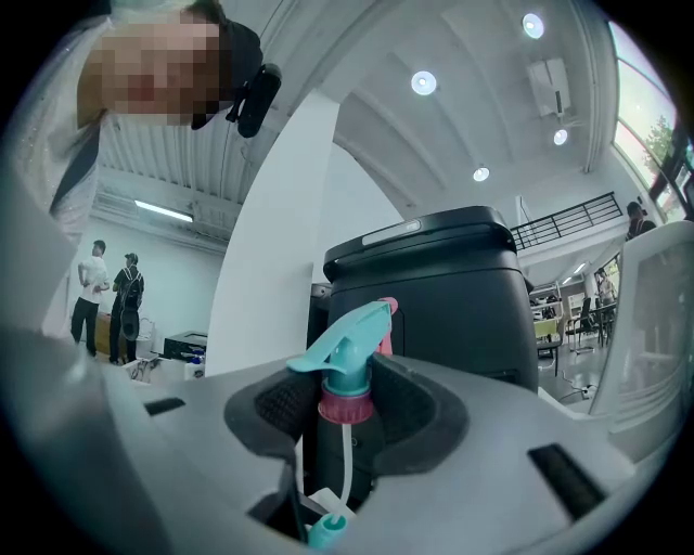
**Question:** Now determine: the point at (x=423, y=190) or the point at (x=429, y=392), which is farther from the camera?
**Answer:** the point at (x=423, y=190)

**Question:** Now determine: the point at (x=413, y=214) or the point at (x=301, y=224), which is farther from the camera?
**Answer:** the point at (x=413, y=214)

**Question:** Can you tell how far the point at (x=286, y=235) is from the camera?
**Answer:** 44.2 cm

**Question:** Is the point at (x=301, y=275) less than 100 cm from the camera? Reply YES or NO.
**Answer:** YES

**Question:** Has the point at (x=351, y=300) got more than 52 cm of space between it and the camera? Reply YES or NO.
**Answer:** NO

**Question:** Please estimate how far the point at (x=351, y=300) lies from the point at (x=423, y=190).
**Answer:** 580.4 cm

